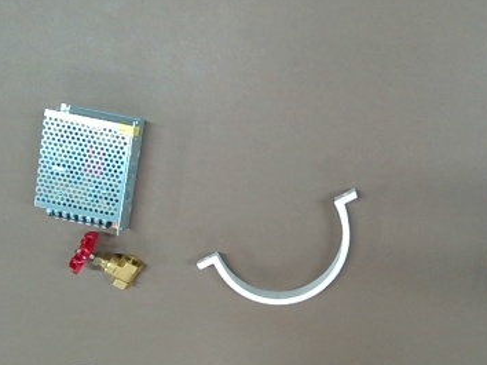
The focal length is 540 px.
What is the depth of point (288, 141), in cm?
60.3
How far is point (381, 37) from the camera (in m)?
0.581
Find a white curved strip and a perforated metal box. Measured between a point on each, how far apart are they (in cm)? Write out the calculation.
White curved strip: pixel (277, 298), depth ≈ 61.7 cm
Perforated metal box: pixel (90, 149), depth ≈ 57.8 cm
Difference in the image plane ≈ 26.3 cm
Depth difference = 61.7 - 57.8 = 3.9 cm
Total distance = √(difference in the image plane² + depth difference²) = √(26.3² + 3.9²) = 26.6 cm
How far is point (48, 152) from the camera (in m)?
0.582
